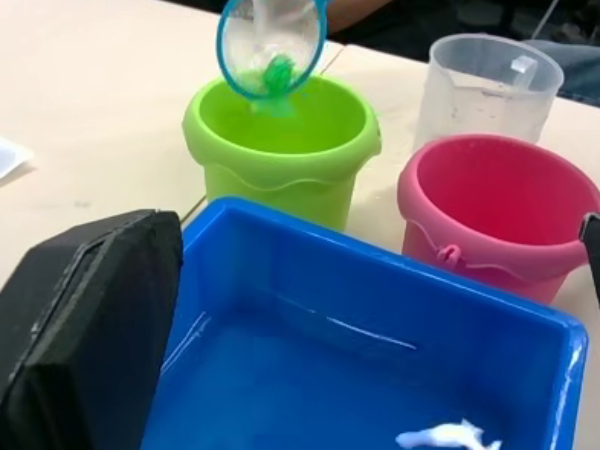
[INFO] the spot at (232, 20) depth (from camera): 14.1 inches.
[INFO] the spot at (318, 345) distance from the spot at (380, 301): 1.9 inches.
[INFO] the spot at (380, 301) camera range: 11.6 inches.
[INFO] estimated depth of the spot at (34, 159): 19.0 inches.
